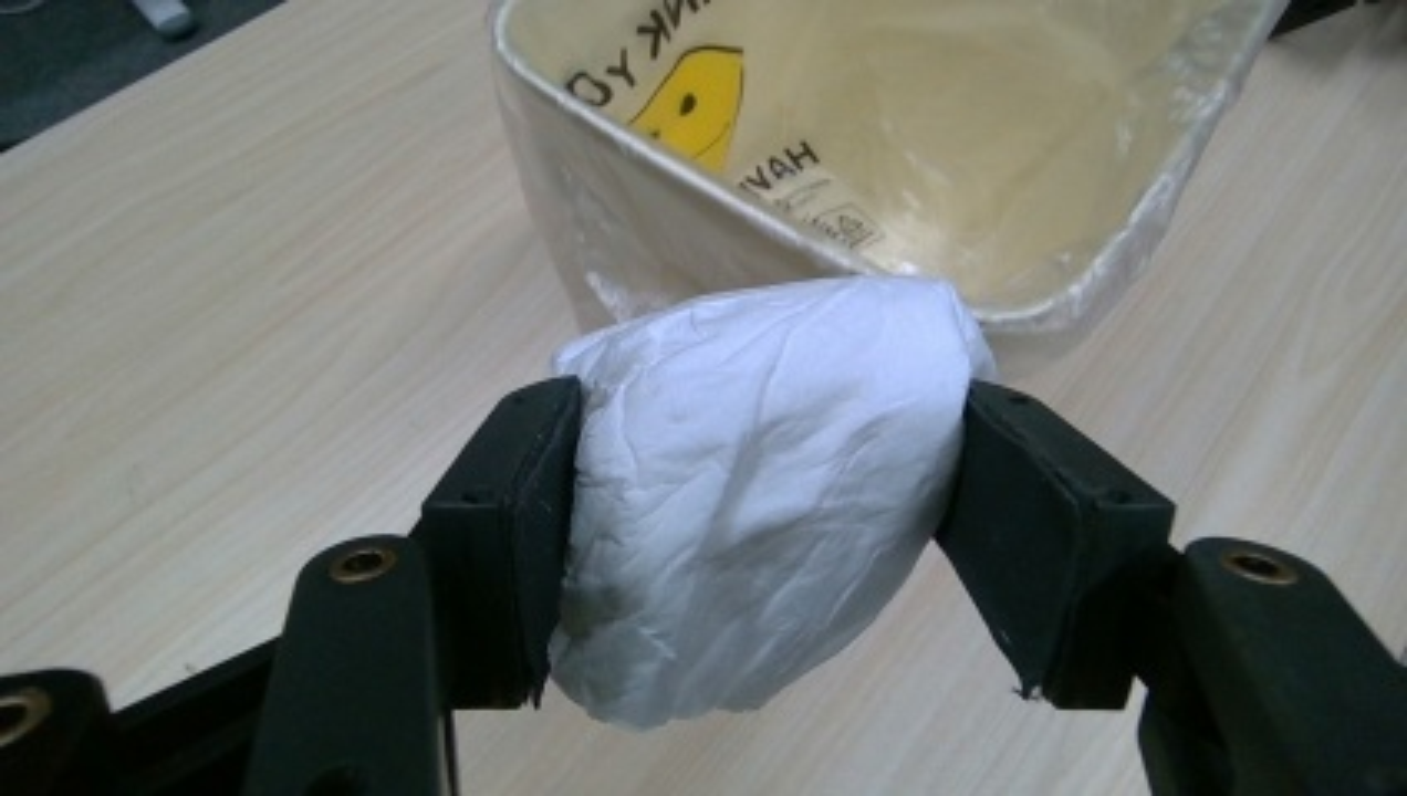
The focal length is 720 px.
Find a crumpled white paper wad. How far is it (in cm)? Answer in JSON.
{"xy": [764, 499], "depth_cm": 8.8}
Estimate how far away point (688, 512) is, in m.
0.087
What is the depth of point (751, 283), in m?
0.162
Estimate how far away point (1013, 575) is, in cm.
8.3
